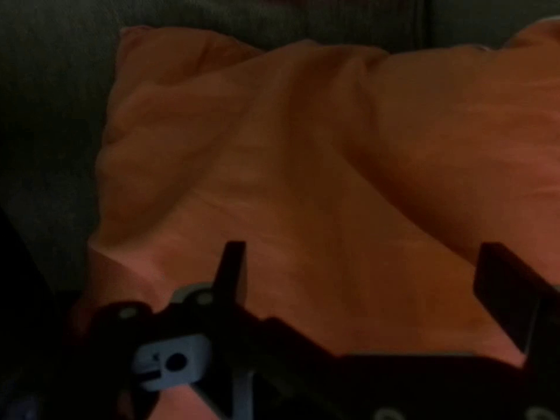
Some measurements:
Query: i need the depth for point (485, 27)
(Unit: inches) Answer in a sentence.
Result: The image puts point (485, 27) at a depth of 12.6 inches.
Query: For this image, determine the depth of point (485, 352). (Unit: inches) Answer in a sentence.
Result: The image puts point (485, 352) at a depth of 7.1 inches.
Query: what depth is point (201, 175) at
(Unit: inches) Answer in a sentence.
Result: The image puts point (201, 175) at a depth of 9.5 inches.
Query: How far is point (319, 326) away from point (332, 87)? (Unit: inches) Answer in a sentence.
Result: From point (319, 326) to point (332, 87) it is 6.0 inches.
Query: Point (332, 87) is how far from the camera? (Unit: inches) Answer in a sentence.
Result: Point (332, 87) appears at a camera distance of 10.6 inches.
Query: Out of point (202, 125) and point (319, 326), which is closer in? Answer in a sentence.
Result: Out of point (202, 125) and point (319, 326), closest to the camera is point (319, 326).
